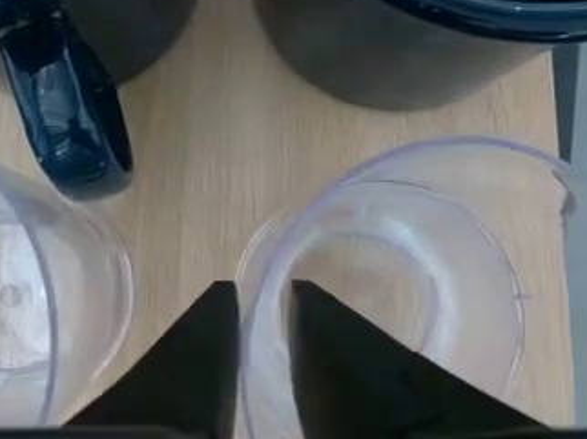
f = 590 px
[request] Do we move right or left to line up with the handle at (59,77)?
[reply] Left
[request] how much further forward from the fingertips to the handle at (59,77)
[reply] Approx. 0.9 in
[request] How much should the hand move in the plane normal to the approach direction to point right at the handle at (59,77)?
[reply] Left by 1.6 in, up by 1.5 in
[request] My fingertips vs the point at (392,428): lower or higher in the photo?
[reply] Higher
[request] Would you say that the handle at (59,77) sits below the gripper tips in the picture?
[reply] No
